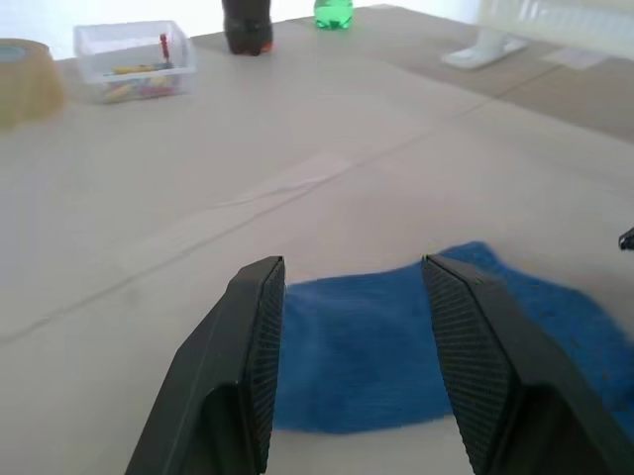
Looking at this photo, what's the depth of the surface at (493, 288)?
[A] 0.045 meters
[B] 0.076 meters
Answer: B
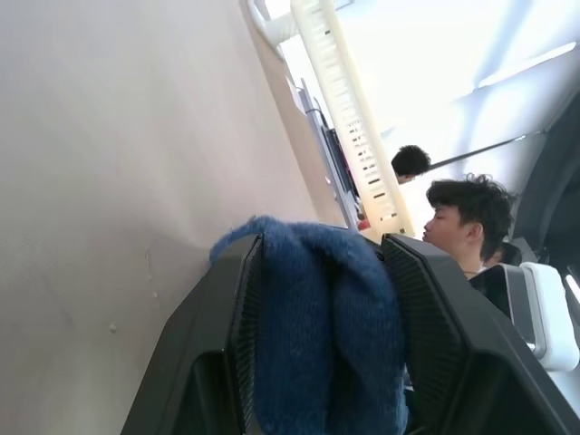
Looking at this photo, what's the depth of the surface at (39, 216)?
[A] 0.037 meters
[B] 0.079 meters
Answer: B
